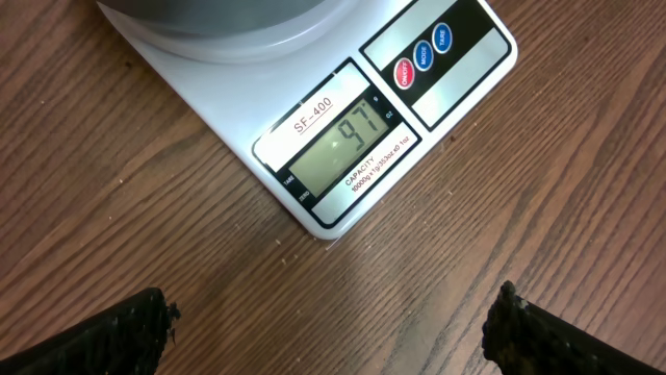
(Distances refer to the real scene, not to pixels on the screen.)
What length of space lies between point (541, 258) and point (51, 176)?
0.876 feet

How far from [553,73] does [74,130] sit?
0.269 meters

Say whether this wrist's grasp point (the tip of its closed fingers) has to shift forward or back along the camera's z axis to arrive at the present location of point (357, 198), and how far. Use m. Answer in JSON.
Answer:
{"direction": "forward", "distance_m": 0.073}

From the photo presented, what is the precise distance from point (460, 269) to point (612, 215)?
0.321 feet

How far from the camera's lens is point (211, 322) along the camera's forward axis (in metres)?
0.172

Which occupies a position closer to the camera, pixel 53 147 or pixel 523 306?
pixel 523 306

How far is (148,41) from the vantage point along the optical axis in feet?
0.507

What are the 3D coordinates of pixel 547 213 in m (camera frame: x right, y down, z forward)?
(0.122, 0.014, 0.192)

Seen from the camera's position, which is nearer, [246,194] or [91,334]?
[91,334]

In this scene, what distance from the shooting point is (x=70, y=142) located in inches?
6.83

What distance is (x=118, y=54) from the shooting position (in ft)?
0.588

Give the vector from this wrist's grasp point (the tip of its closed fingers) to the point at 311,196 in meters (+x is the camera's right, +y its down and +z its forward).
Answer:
(-0.010, -0.030, 0.069)

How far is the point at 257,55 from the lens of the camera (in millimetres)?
159

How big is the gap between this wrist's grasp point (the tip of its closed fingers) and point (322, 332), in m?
0.091

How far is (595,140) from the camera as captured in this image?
0.198m

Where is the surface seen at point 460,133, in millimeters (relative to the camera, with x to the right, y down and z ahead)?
(71, -31, 191)

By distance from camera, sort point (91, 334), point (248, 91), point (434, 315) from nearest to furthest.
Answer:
1. point (91, 334)
2. point (248, 91)
3. point (434, 315)

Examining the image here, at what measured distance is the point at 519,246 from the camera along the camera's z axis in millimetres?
189

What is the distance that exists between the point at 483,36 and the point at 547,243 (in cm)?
12.0

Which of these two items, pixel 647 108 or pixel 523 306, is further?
pixel 647 108

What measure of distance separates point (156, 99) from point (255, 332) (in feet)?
0.437

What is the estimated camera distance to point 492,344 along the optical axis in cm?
9.8

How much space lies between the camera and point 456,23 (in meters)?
0.176

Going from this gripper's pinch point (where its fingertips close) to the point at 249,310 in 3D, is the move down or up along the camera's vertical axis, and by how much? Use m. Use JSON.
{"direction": "down", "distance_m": 0.029}

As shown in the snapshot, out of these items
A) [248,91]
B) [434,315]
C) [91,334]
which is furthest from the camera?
[434,315]

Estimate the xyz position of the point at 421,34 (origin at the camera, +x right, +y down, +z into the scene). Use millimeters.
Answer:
(45, -79, 173)

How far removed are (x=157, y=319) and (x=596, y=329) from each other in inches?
8.82
